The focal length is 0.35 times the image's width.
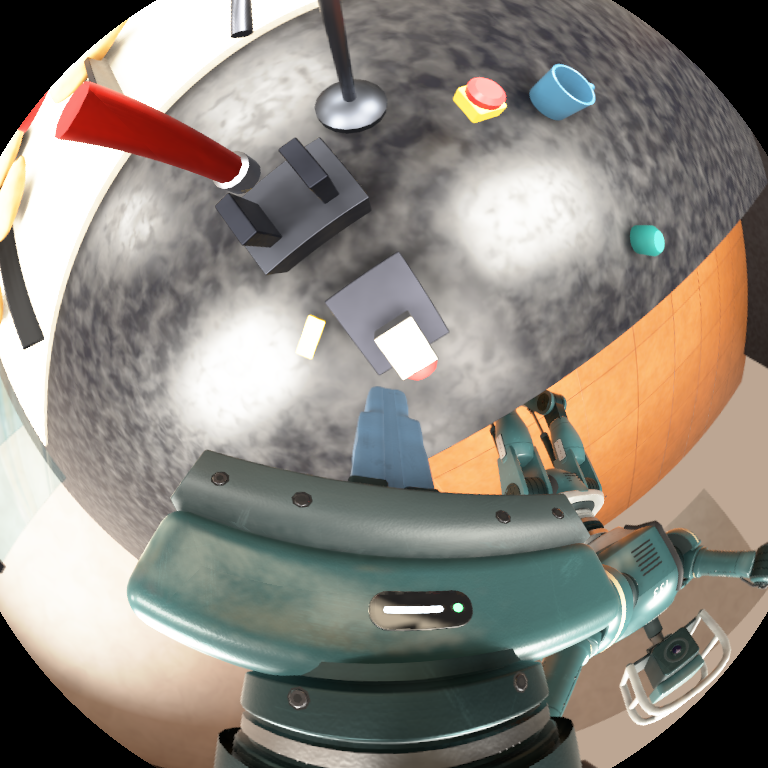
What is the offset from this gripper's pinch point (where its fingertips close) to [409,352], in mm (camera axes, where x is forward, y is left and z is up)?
(118, -25, 43)

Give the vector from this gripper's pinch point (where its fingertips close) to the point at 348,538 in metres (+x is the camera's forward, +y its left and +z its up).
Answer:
(-0.104, 0.008, -0.020)

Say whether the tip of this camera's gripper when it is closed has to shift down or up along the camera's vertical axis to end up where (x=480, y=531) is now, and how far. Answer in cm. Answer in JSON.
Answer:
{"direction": "down", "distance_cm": 2.4}

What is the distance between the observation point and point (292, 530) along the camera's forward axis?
0.153 feet

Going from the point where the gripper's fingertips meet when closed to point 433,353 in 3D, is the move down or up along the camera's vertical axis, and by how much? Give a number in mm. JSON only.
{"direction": "up", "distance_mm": 42}

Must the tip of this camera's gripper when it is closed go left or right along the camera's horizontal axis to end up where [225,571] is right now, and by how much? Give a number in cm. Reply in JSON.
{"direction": "left", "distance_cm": 2.8}

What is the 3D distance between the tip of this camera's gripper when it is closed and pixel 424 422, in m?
0.261

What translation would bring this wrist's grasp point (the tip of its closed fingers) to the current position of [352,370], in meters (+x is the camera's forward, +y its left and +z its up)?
(0.212, 0.043, 0.029)

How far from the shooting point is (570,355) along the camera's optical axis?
35.6 centimetres

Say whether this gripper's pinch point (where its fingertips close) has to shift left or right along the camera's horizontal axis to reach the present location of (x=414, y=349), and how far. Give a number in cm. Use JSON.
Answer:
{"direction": "right", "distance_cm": 3.0}

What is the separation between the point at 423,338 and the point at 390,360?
40 mm

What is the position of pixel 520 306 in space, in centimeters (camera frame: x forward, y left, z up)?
(32.6, -18.7, 10.6)

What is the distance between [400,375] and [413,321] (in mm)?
59

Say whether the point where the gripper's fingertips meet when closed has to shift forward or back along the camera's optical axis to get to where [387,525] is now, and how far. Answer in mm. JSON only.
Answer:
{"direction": "back", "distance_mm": 99}

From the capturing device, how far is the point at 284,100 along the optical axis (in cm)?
19.4

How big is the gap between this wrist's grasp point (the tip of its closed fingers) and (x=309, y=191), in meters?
0.216

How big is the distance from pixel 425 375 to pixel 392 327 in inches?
2.82

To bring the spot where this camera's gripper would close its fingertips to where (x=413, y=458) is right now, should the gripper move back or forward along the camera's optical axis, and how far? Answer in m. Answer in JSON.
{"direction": "back", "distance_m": 0.057}

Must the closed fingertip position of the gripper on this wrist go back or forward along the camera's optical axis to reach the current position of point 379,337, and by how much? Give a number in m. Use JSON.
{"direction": "forward", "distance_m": 0.111}

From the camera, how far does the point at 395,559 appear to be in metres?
0.046
